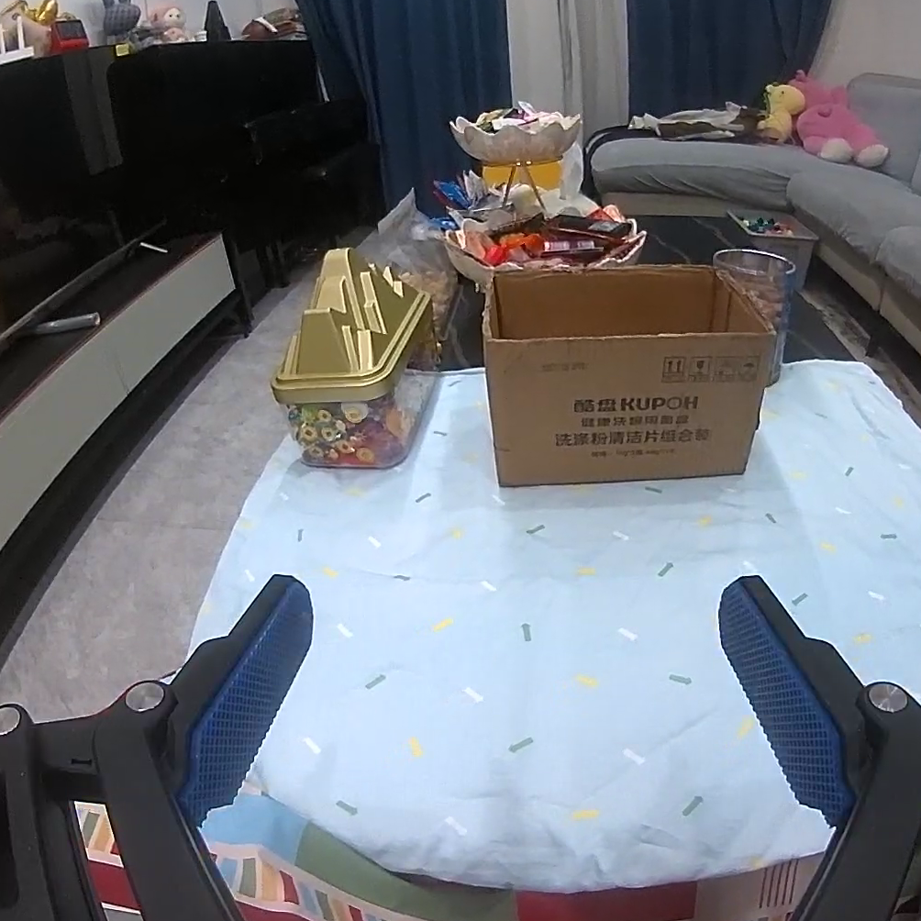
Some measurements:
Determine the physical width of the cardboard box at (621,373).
22.7 cm
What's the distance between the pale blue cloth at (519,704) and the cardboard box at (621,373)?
25.6 cm
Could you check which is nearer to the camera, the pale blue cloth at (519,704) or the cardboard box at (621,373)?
the pale blue cloth
